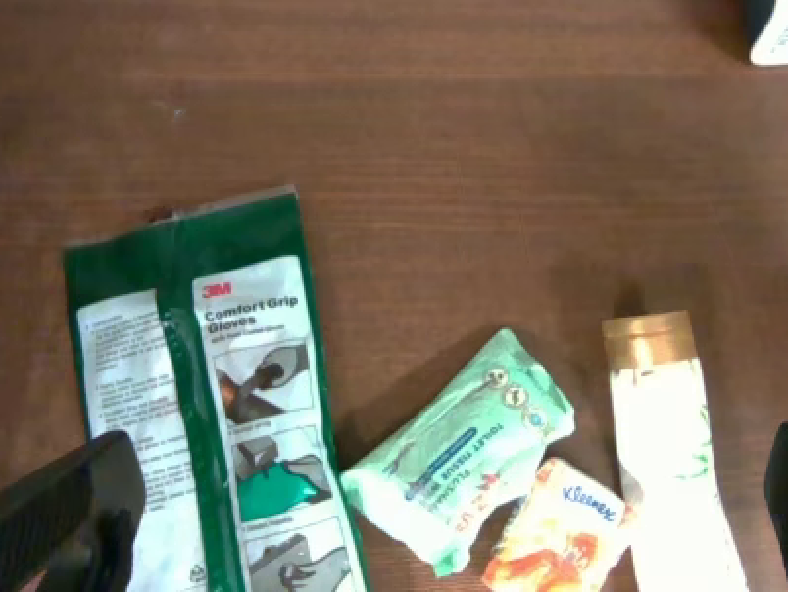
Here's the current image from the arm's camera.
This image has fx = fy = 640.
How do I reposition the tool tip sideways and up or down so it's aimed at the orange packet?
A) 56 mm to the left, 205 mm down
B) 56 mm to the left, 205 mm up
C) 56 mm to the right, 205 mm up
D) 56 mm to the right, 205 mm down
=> D) 56 mm to the right, 205 mm down
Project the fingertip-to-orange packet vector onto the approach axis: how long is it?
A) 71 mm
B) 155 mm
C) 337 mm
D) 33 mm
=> B) 155 mm
